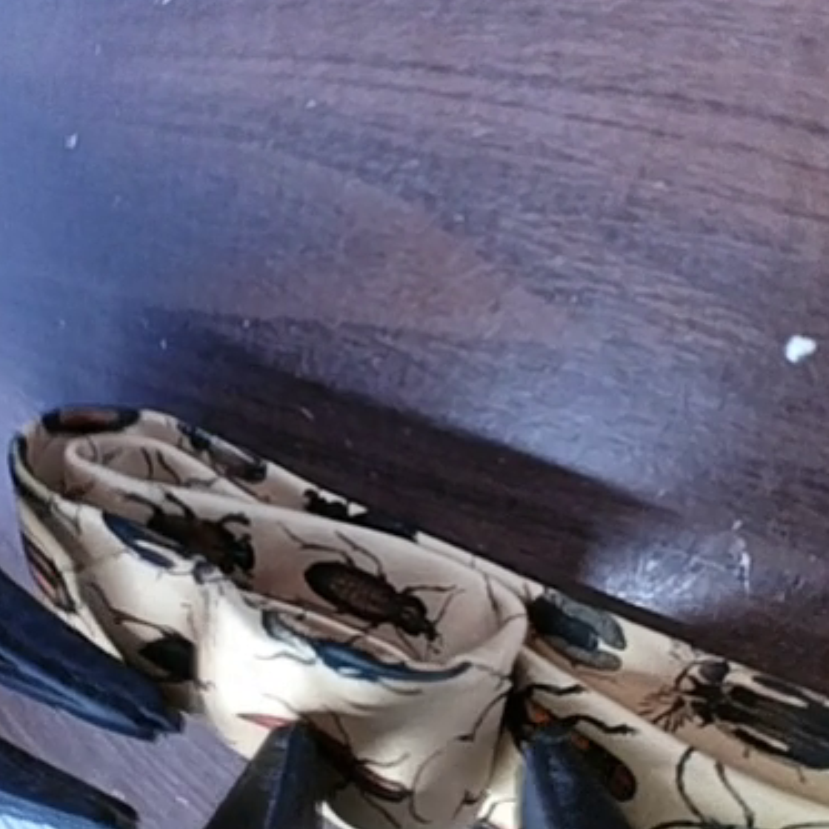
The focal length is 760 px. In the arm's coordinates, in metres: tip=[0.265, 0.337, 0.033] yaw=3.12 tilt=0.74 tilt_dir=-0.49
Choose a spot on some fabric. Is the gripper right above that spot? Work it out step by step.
Fabric: pixel (518, 658)
Where the gripper would land: (416, 756)
Error right in the picture ≈ 0.008 m
Error up in the picture ≈ 0.013 m
Picture right, in the arm's axes = (cos(yaw), sin(yaw)) = (cos(3.12), sin(3.12)) = (-1.000, 0.022)
Picture up, in the arm's axes = (-sin(yaw), cos(yaw)) = (-0.022, -1.000)
Move = error right × picture right + error up × picture up = 0.008 × (-1.000, 0.022) + 0.013 × (-0.022, -1.000) = (-0.008, -0.013) m
Target = tip + move = (0.265, 0.337) + (-0.008, -0.013) = (0.257, 0.324) m
Distance to move = √((-0.008)² + (-0.013)²) = 0.015 m
Lined up (within 0.02 m)? 0.015 < 0.02, so yes
